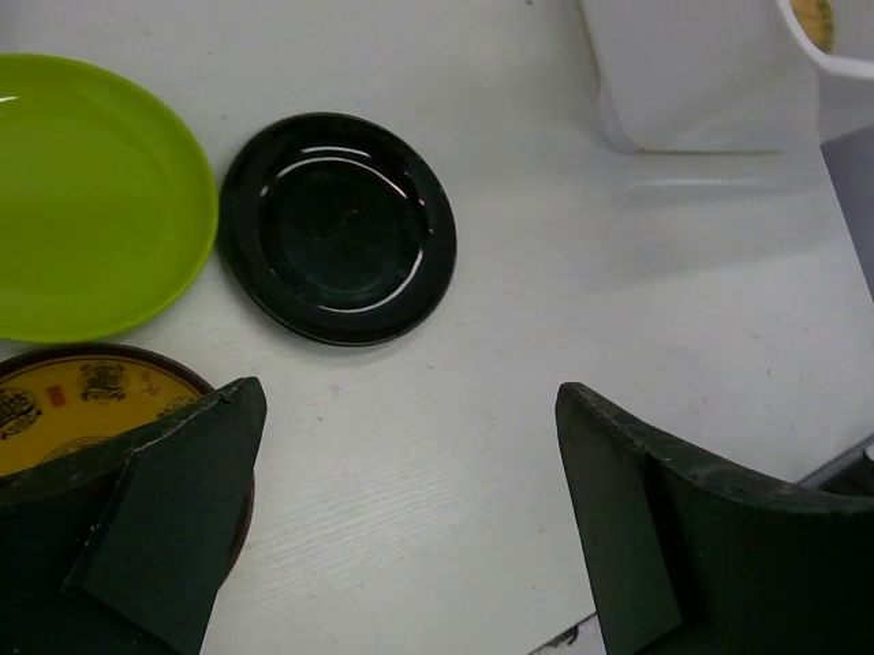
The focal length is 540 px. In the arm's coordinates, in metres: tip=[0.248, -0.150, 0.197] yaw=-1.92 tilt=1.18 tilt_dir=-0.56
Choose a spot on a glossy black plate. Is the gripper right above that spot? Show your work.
Glossy black plate: at (337, 231)
Spot straight below the gripper: (275, 430)
Offset right in the picture ≈ 0.029 m
Offset up in the picture ≈ 0.125 m
Picture right, in the arm's axes = (cos(yaw), sin(yaw)) = (cos(-1.92), sin(-1.92)) = (-0.342, -0.940)
Picture up, in the arm's axes = (-sin(yaw), cos(yaw)) = (0.940, -0.342)
Move = offset right × picture right + offset up × picture up = 0.029 × (-0.342, -0.940) + 0.125 × (0.940, -0.342) = (0.108, -0.070) m
New position = tip + move = (0.248, -0.150) + (0.108, -0.070) = (0.356, -0.220) m
Distance to move = √(0.108² + (-0.070)²) = 0.129 m
Lined up (within 0.02 m)? 0.129 ≥ 0.02, so no
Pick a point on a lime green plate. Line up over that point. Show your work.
Lime green plate: at (111, 205)
Spot straight below the gripper: (275, 430)
Offset right in the picture ≈ -0.097 m
Offset up in the picture ≈ 0.116 m
Picture right, in the arm's axes = (cos(yaw), sin(yaw)) = (cos(-1.92), sin(-1.92)) = (-0.342, -0.940)
Picture up, in the arm's axes = (-sin(yaw), cos(yaw)) = (0.940, -0.342)
Move = offset right × picture right + offset up × picture up = -0.097 × (-0.342, -0.940) + 0.116 × (0.940, -0.342) = (0.142, 0.052) m
New position = tip + move = (0.248, -0.150) + (0.142, 0.052) = (0.390, -0.098) m
Distance to move = √(0.142² + 0.052²) = 0.151 m
Lined up before the move (within 0.02 m)? 0.151 ≥ 0.02, so no
